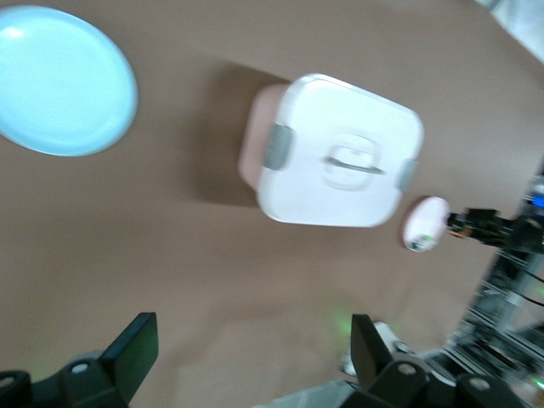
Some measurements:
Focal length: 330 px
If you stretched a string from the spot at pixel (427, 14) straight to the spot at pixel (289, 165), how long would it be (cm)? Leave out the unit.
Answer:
53.2
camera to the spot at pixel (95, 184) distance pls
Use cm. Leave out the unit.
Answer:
52.0
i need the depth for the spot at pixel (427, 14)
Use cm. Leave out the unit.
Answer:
72.8
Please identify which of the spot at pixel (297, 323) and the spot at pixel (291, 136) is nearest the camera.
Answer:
spot at pixel (291, 136)
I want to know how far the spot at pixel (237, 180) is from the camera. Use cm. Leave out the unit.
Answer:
64.6
